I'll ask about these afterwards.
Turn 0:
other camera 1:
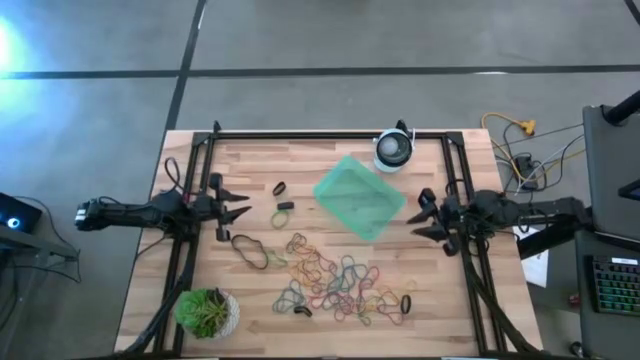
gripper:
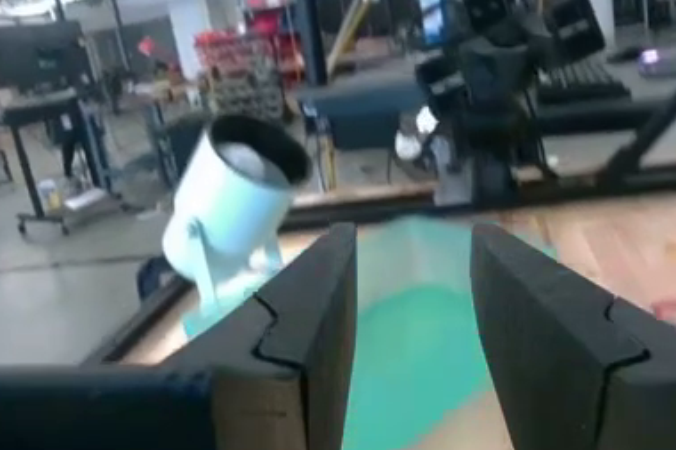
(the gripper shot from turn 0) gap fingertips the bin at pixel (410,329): 31.0 centimeters
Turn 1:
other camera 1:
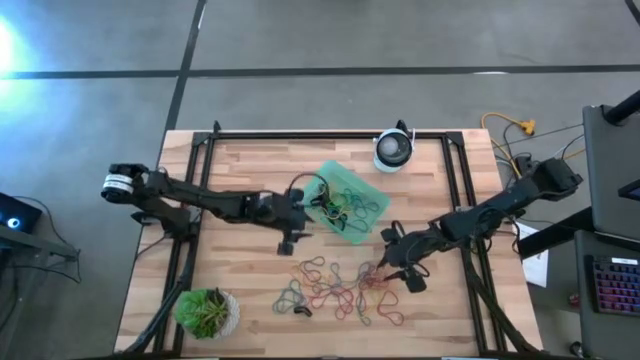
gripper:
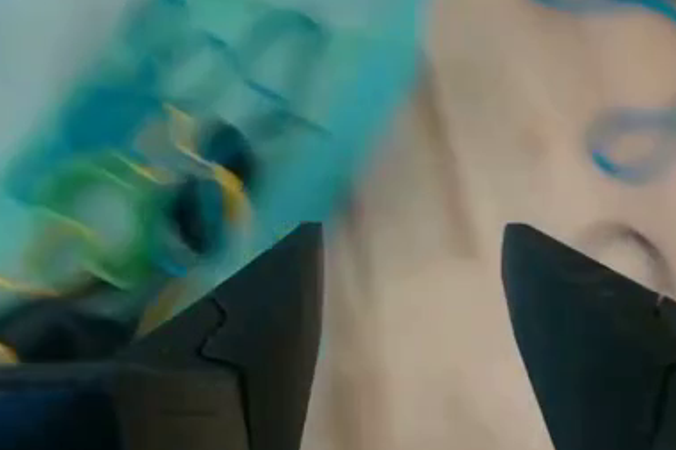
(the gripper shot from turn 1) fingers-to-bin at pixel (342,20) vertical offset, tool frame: up by 1.7 centimeters
